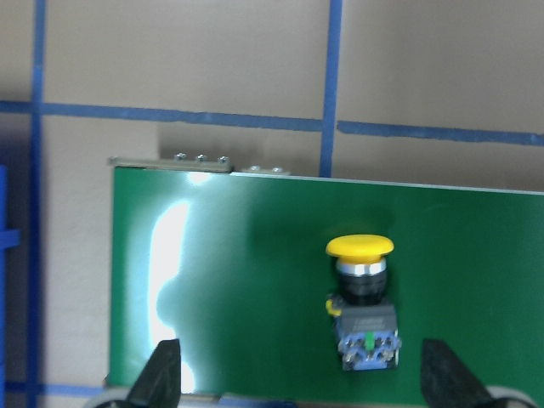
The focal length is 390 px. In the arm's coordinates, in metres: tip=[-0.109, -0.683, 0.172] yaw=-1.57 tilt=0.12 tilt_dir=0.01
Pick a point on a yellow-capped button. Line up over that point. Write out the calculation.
Yellow-capped button: at (359, 248)
Going straight down, the gripper lands at: (294, 292)
Error right in the picture ≈ 0.042 m
Error up in the picture ≈ 0.029 m
Picture right, in the arm's axes = (cos(yaw), sin(yaw)) = (cos(-1.57), sin(-1.57)) = (0.001, -1.000)
Picture up, in the arm's axes = (-sin(yaw), cos(yaw)) = (1.000, 0.001)
Move = error right · picture right + error up · picture up = 0.042 · (0.001, -1.000) + 0.029 · (1.000, 0.001) = (0.029, -0.042) m
New position = tip + move = (-0.109, -0.683) + (0.029, -0.042) = (-0.080, -0.725) m
Distance to move = √(0.029² + (-0.042)²) = 0.051 m
Lined up already (within 0.02 m)? 0.051 ≥ 0.02, so no
